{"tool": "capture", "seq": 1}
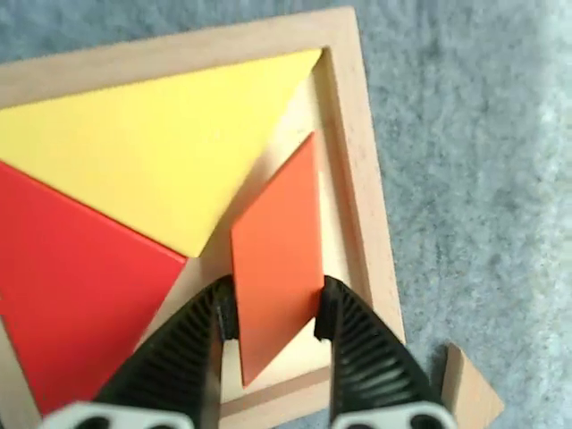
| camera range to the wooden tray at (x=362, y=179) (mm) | 127 |
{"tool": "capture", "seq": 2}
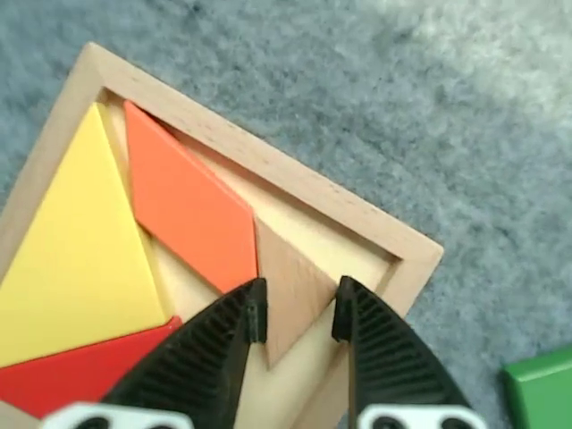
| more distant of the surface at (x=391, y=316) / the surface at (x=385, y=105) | surface at (x=385, y=105) |
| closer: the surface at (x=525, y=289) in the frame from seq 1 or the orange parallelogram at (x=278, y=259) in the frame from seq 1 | orange parallelogram at (x=278, y=259) in the frame from seq 1 |
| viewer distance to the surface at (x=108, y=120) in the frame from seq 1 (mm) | 104 |
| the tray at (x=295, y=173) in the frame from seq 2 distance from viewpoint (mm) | 121 |
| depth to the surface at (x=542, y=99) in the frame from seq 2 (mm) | 126 |
